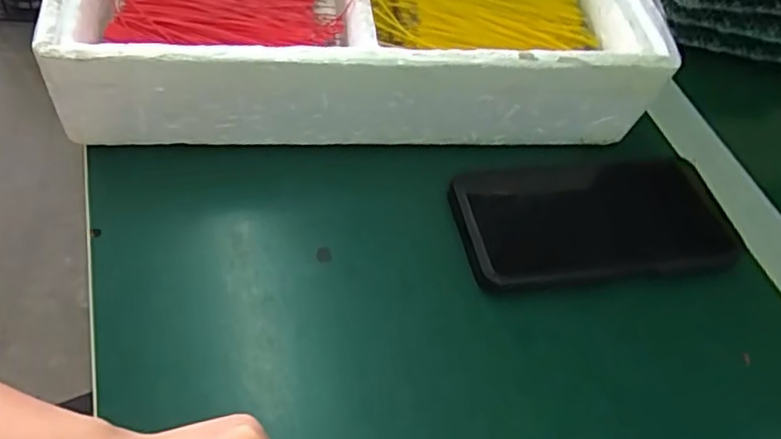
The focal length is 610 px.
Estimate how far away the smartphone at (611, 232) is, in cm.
37.9
